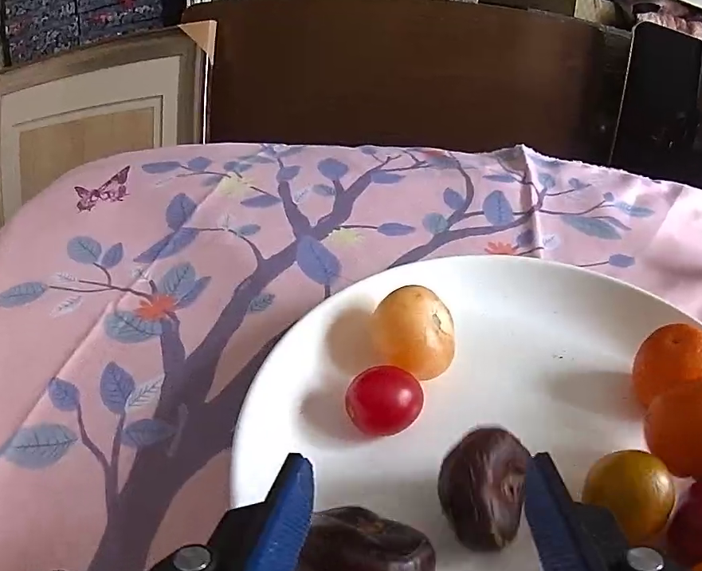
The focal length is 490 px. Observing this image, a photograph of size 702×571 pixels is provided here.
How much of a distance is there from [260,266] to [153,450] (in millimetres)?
139

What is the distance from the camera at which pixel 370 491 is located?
0.18 metres

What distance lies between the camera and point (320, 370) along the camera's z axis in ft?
0.70

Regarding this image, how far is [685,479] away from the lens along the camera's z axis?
150mm

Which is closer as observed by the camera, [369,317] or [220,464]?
[220,464]

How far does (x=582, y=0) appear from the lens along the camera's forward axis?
2.877ft

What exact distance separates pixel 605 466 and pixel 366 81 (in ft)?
3.13

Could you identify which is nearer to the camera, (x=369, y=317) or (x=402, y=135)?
(x=369, y=317)

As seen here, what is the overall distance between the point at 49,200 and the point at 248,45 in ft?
2.24

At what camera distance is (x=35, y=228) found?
14.18 inches

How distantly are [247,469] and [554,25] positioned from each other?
3.408 feet

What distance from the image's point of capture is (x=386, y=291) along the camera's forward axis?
0.24 m

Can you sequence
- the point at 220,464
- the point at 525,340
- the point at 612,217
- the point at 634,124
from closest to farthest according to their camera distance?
the point at 220,464
the point at 525,340
the point at 612,217
the point at 634,124

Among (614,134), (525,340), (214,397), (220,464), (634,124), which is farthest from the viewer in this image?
(614,134)

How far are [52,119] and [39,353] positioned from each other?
3.216 feet

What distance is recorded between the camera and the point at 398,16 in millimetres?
899

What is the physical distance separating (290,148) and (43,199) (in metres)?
0.25

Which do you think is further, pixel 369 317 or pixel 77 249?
pixel 77 249

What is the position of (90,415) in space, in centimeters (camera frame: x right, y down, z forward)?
(-12.9, 5.8, 21.0)

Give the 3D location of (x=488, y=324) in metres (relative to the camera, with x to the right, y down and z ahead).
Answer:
(0.072, 0.020, 0.249)

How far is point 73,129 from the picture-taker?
957 mm

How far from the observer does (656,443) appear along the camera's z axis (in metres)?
0.15

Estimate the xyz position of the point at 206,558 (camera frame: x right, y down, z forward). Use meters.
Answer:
(-0.027, 0.046, 0.073)
